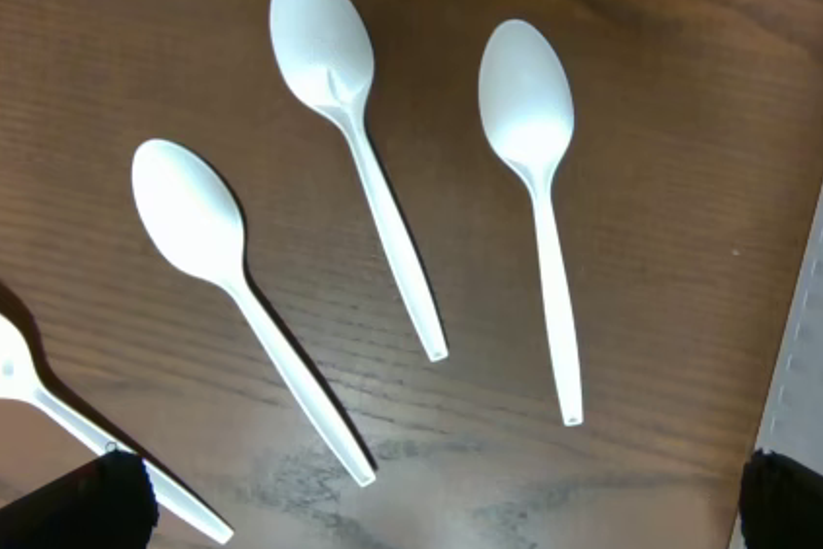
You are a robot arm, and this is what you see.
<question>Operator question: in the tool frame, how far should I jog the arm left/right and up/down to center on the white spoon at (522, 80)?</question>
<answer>3.4cm to the right / 2.7cm up</answer>
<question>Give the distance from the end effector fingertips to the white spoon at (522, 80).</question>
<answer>19.3cm</answer>
